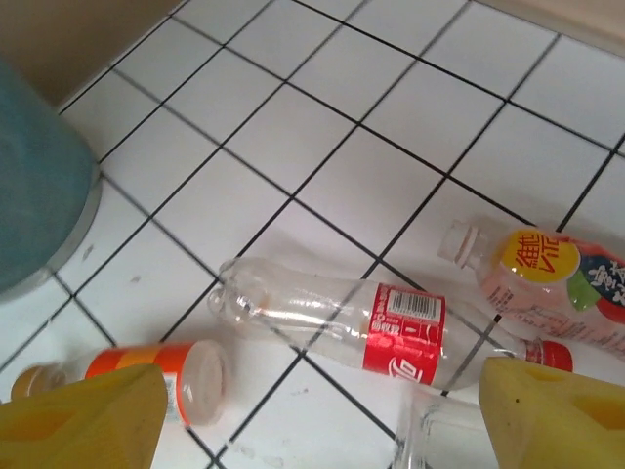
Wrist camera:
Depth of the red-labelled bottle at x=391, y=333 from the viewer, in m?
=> Looks like 0.242m.
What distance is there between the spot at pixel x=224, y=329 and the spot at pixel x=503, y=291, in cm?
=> approx 21.6cm
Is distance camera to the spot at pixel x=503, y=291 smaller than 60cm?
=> Yes.
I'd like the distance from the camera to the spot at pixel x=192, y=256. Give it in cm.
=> Looks like 35.2cm.
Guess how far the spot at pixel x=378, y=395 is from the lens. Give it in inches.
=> About 11.3in.
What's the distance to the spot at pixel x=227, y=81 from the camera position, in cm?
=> 42.6cm from the camera.
